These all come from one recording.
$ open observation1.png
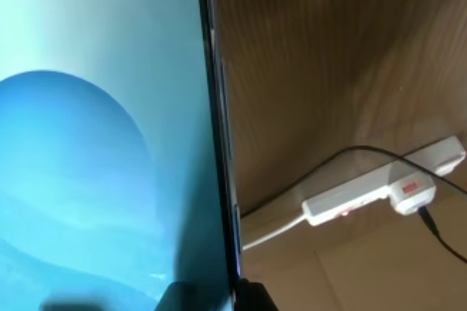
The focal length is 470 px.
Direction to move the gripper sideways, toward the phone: left.
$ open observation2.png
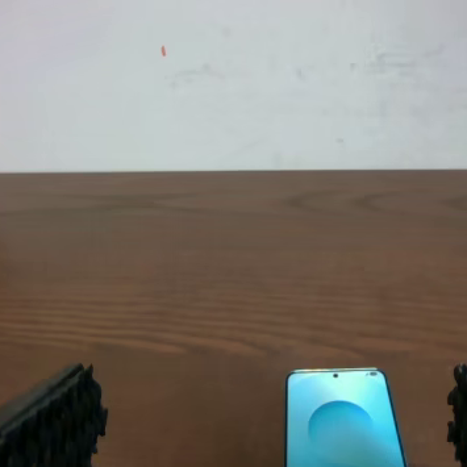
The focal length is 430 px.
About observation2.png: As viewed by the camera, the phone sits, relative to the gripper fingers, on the right.
